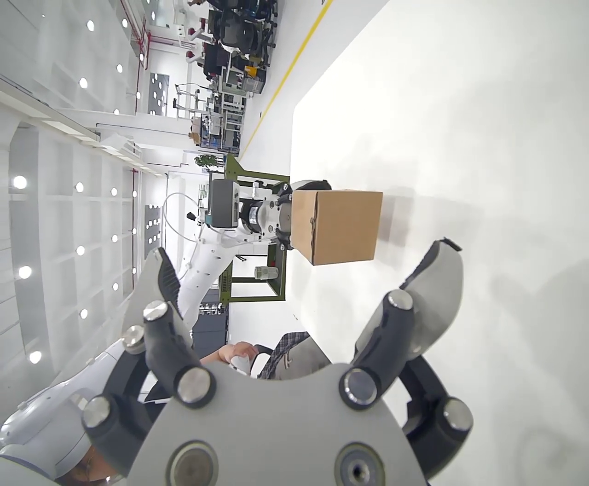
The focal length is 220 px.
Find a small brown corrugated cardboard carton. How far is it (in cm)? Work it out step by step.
Location: (334, 227)
Edges: (336, 190), (336, 263)
Size in the image = 263 - 190 = 73 px
True size ~ 8.3 cm
Depth = focal length * true size / size in the image = 220 * 8.3 / 73 = 25.0 cm
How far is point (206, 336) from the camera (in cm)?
430.4
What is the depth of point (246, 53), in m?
3.642
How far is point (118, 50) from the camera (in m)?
4.936
